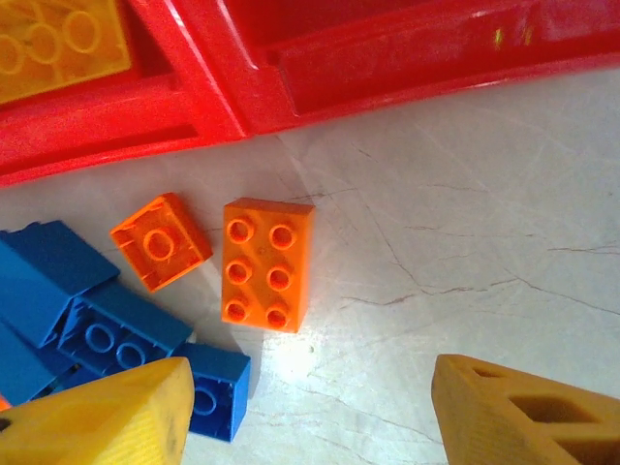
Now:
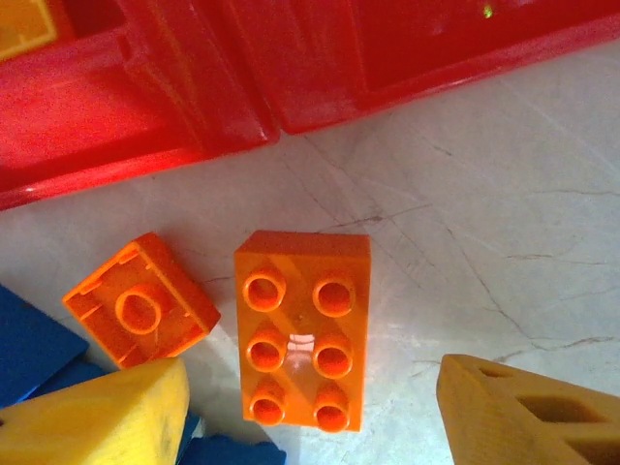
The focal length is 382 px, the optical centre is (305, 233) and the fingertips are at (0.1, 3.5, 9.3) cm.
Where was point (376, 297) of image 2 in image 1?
[318, 249]
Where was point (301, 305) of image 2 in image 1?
[262, 242]
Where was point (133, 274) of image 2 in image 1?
[158, 219]
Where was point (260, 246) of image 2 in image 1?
[240, 204]
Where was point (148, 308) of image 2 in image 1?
[166, 243]
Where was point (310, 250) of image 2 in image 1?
[271, 208]
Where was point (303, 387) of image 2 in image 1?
[260, 297]
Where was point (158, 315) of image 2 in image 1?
[171, 248]
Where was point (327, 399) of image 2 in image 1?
[274, 305]
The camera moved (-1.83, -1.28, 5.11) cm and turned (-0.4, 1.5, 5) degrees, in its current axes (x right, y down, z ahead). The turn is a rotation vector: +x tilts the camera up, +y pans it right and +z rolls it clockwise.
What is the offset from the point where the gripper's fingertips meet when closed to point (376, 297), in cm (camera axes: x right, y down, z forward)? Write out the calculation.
In image 1: (318, 249)
Lens distortion: small
Corrected for the turn = (318, 249) rotated by (0.4, -1.5, -5) degrees = (309, 246)
Shift in x = 309 - 376 = -67 px
Pixels from centre = 309 - 305 = 4 px
Depth = (focal length * move right - pixels from centre * move ahead) / shift = (382 * (-1.83) - 4 * 5.11) / (-67) = (-699.06 - 20.44) / (-67) = -719.5 / (-67) = 10.7 cm
Right of the camera = (x - centre x) * depth / focal length = (376 - 305) * 10.7 / 382 = 2.0 cm
Down from the camera = (y - centre y) * depth / focal length = (297 - 233) * 10.7 / 382 = 1.8 cm
From the fingertips = (right, down, depth) - fingertips = (2.0, 1.8, 10.7) - (0.1, 3.5, 9.3) = (1.9, -1.7, 1.4) cm
Between the fingers? no
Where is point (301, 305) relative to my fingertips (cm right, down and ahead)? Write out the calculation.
In image 1: (262, 242)
Lens distortion: small
Corrected for the turn = (262, 242) rotated by (0.4, -1.5, -5) degrees = (253, 244)
Shift in y = 244 - 305 = -61 px
Pixels from centre = 244 - 233 = 11 px
Depth = (focal length * move down - pixels from centre * move ahead) / shift = (382 * (-1.28) - 11 * 5.11) / (-61) = (-488.96 - 56.21) / (-61) = -545.17 / (-61) = 8.9 cm
Right of the camera = (x - centre x) * depth / focal length = (301 - 305) * 8.9 / 382 = -0.1 cm
Down from the camera = (y - centre y) * depth / focal length = (305 - 233) * 8.9 / 382 = 1.7 cm
From the fingertips = (right, down, depth) - fingertips = (-0.1, 1.7, 8.9) - (0.1, 3.5, 9.3) = (-0.2, -1.8, -0.4) cm
Between the fingers? maybe
